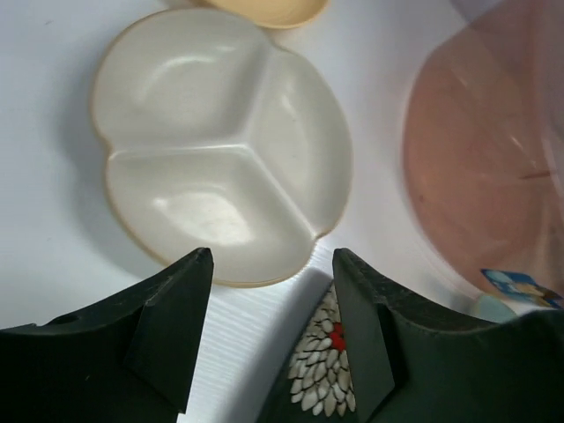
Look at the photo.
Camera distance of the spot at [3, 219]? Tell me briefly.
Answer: I'd estimate 207 mm.
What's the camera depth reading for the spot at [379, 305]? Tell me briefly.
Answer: Approximately 83 mm.
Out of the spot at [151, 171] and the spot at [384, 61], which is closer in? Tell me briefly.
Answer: The spot at [151, 171], by the look of it.
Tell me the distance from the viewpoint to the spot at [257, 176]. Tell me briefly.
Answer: About 280 mm from the camera.
